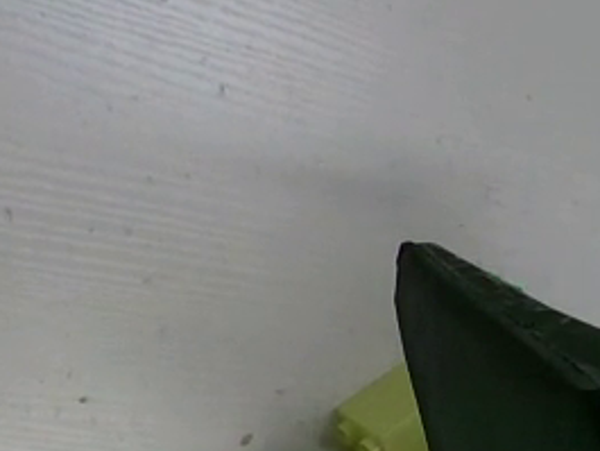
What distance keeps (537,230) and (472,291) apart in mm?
302

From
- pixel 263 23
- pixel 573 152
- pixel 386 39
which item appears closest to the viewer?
pixel 263 23

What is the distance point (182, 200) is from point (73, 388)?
0.078 metres

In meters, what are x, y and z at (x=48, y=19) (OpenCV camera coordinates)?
(-0.084, -0.069, 0.287)

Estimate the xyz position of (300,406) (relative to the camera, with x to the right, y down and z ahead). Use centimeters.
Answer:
(-0.1, 7.2, 36.4)

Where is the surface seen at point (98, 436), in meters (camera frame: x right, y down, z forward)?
(-0.074, 0.077, 0.322)

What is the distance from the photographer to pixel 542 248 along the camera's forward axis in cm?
41.6

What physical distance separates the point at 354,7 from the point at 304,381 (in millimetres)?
149

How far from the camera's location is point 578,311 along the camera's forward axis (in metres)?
0.433

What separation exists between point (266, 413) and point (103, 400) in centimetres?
6.9

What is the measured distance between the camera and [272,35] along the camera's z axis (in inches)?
13.02

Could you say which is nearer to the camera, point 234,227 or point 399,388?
point 234,227

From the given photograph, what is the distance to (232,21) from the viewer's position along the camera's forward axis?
1.055ft

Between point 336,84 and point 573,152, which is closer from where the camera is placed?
point 336,84

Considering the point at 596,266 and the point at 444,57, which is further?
the point at 596,266

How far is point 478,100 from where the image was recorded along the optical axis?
1.263 ft

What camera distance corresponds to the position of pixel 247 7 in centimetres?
32.4

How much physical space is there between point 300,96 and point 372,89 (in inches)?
1.30

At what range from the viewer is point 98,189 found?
306 mm

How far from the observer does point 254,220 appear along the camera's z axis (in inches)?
13.37

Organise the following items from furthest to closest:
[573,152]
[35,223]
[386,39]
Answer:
1. [573,152]
2. [386,39]
3. [35,223]

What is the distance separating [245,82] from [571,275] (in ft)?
0.618

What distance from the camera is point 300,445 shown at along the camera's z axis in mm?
367
